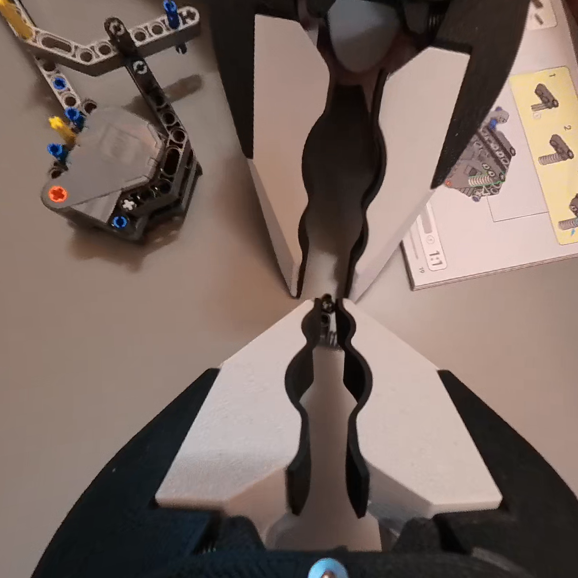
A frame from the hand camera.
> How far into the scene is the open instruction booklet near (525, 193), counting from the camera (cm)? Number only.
18.8
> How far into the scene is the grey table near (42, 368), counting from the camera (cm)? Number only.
17.3
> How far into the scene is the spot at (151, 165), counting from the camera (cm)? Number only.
16.3
